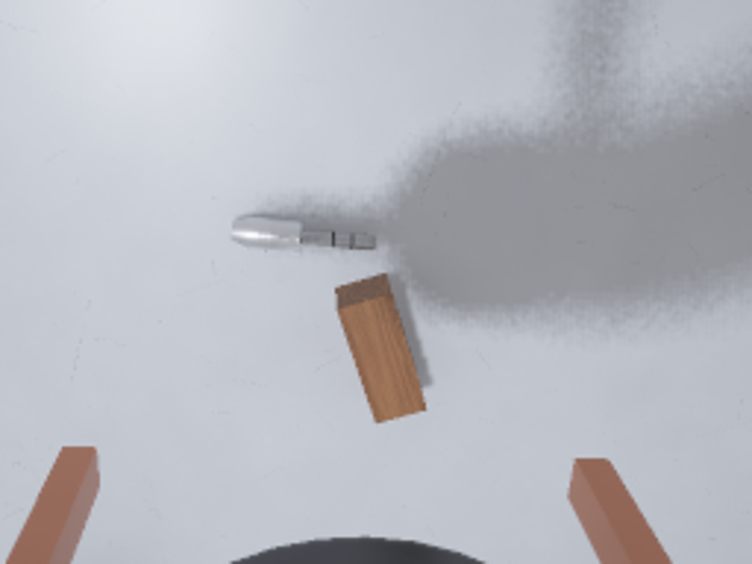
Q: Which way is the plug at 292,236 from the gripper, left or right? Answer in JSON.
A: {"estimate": "left"}
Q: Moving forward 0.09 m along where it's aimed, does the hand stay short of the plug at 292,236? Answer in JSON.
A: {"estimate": true}
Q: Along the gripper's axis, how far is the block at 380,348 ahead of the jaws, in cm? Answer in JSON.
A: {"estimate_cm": 14.3}
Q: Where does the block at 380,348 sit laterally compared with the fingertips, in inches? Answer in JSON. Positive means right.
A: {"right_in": 0.9}
